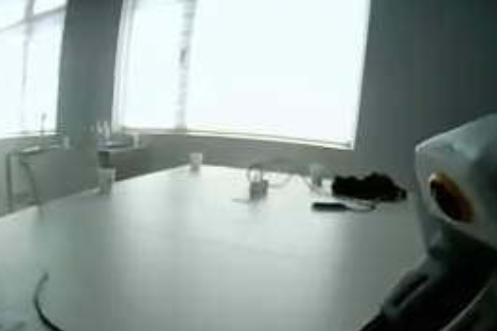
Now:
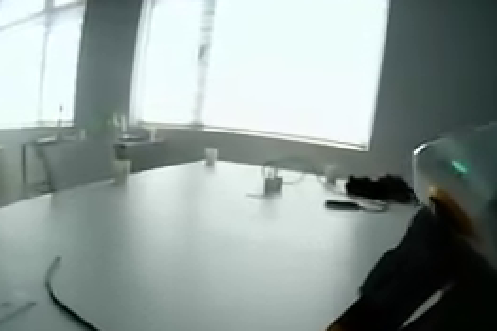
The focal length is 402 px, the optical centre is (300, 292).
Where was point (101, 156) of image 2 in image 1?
[85, 164]
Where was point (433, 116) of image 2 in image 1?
[417, 111]
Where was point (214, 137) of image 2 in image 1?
[198, 141]
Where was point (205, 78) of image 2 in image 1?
[186, 82]
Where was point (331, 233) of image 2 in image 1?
[319, 235]
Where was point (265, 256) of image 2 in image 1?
[253, 262]
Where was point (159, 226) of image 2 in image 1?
[145, 235]
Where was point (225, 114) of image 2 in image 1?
[208, 117]
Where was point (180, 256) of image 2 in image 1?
[167, 265]
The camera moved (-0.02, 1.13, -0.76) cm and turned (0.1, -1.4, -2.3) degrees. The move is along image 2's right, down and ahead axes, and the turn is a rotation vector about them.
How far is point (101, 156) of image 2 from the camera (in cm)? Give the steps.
Same point in image 1: (85, 164)
Lens distortion: too large to triangulate
Depth ~ 141.9 cm
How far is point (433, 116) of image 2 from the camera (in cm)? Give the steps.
Same point in image 1: (417, 111)
Lens distortion: too large to triangulate
Depth ~ 200.9 cm
